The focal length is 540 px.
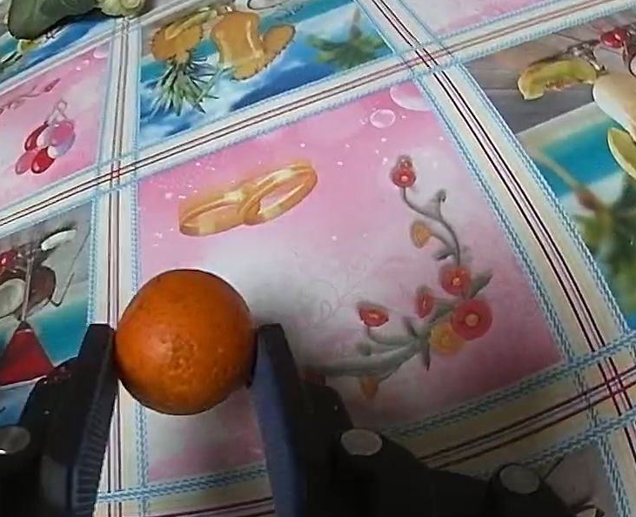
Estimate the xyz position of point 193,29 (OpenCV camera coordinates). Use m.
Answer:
(-0.067, -0.132, 0.281)

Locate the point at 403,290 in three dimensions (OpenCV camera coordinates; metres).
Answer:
(0.026, 0.010, 0.159)

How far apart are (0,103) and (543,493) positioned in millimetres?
364

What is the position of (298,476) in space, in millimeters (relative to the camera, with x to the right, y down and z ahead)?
(-2, 34, 78)

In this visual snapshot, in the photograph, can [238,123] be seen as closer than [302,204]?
No

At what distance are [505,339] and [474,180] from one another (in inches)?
2.24

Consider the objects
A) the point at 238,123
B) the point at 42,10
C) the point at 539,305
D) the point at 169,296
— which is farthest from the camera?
the point at 42,10

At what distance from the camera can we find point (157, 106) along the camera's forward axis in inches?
9.55

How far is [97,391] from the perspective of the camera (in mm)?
92

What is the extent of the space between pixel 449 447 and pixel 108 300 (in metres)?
0.13

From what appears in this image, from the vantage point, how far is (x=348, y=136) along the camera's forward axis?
0.652ft

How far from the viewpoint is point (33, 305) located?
0.621 ft

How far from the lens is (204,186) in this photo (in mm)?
203

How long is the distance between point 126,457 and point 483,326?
0.361 feet

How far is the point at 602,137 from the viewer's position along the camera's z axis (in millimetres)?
169

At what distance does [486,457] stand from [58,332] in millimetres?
150

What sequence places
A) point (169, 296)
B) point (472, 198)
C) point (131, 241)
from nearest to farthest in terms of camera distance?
point (169, 296) < point (472, 198) < point (131, 241)

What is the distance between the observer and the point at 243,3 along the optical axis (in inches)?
11.14

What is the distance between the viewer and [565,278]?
0.15 m

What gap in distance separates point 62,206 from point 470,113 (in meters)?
0.18

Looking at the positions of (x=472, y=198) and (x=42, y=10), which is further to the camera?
(x=42, y=10)

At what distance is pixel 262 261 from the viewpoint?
177mm
